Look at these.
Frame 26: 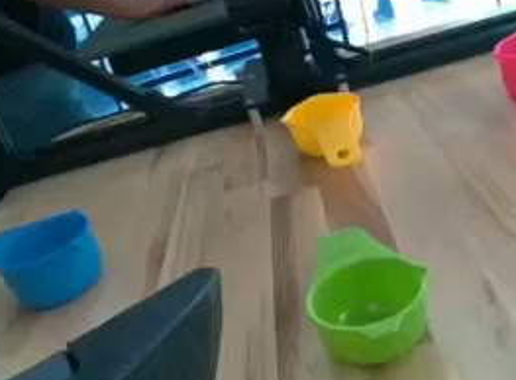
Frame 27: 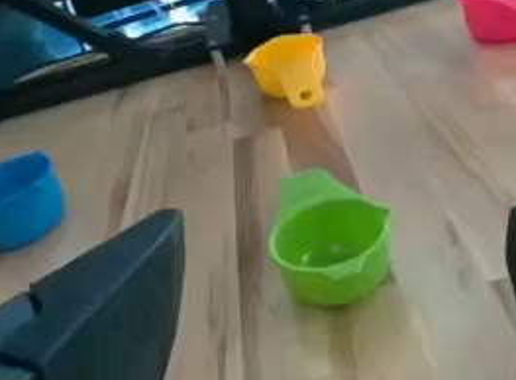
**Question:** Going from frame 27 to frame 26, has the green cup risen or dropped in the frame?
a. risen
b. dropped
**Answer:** b

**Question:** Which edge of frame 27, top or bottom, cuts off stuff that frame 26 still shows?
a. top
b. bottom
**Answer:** a

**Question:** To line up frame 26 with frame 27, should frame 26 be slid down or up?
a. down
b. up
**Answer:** b

